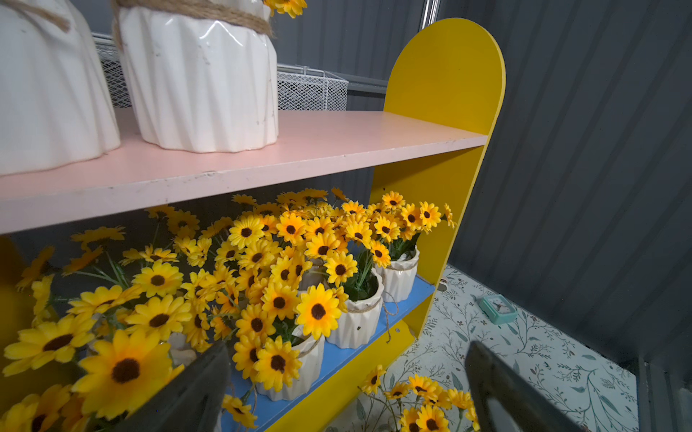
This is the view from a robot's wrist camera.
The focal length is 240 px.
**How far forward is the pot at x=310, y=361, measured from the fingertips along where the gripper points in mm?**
104mm

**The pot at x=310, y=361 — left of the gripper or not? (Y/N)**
Y

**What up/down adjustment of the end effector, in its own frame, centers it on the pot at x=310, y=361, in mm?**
down by 162mm

